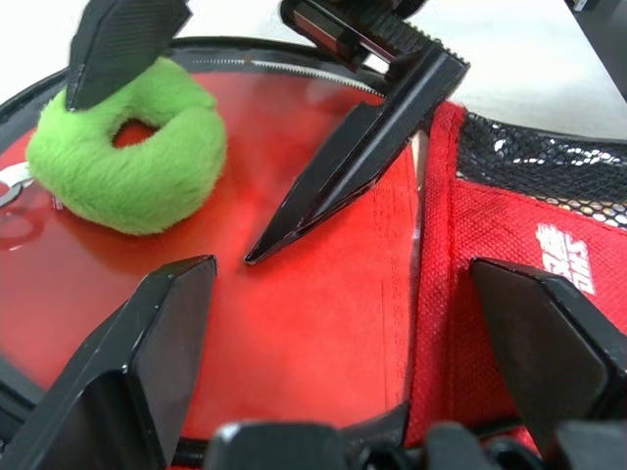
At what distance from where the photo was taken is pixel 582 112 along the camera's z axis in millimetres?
197

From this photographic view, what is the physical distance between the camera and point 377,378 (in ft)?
0.301

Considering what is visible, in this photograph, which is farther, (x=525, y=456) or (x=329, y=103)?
(x=329, y=103)

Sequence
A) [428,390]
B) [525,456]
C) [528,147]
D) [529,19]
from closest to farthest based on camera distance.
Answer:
[525,456]
[428,390]
[528,147]
[529,19]

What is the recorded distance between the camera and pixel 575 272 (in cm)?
10.6

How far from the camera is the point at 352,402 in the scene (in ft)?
0.290

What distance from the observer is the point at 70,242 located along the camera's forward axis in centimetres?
11.0

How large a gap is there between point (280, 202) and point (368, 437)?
71 millimetres

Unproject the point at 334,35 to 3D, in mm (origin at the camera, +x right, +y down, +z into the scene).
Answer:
(8, -72, 137)

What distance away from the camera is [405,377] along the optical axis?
0.092m

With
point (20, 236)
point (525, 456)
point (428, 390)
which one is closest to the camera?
point (525, 456)

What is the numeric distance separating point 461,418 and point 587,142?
11.2cm

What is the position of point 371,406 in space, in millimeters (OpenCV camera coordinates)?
(13, 39, 88)

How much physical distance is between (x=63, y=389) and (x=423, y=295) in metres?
0.081

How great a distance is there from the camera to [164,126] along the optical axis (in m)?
0.114

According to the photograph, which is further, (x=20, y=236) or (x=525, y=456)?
(x=20, y=236)

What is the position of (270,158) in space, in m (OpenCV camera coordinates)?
(-0.014, -0.028, 0.134)

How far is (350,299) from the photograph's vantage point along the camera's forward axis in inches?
4.10

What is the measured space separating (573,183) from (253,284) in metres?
0.112

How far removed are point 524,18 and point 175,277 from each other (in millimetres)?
313

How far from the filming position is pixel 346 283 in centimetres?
10.7

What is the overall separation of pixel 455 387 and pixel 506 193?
0.212 feet

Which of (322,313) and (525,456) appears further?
(322,313)
